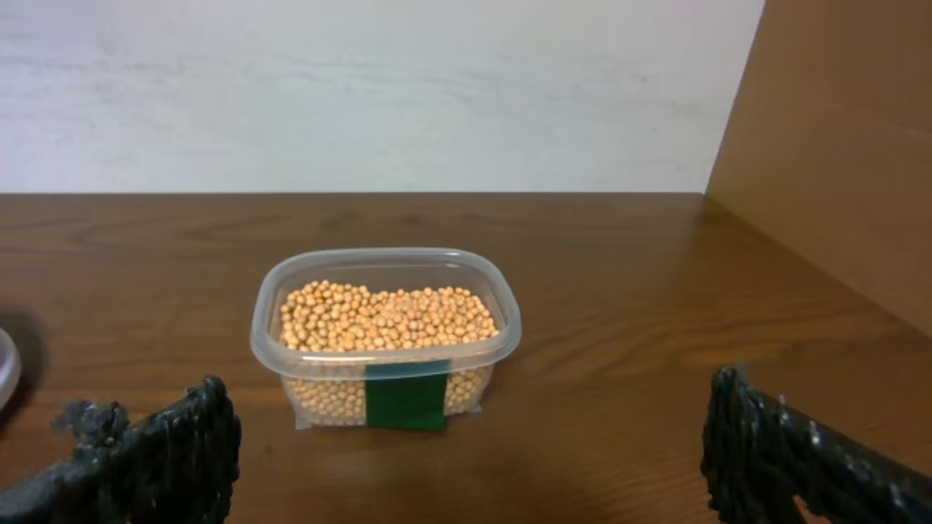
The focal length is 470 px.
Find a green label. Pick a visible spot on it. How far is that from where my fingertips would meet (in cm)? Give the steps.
Where the fingertips would meet: pixel (460, 433), depth ≈ 9.5 cm
Green label: pixel (402, 399), depth ≈ 27.3 cm
Forward = object depth − fingertip depth = 27.3 − 9.5 = 17.8 cm
Right of the fingertips ≈ -3.4 cm
Down from the fingertips ≈ 4.6 cm
Distance = √(forward² + right² + down²) = √(17.8² + (-3.4)² + 4.6²) = 18.7 cm
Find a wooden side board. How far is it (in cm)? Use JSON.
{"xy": [823, 168], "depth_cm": 54.5}
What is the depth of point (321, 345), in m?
0.273
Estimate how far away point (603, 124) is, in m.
0.644
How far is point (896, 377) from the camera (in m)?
0.370
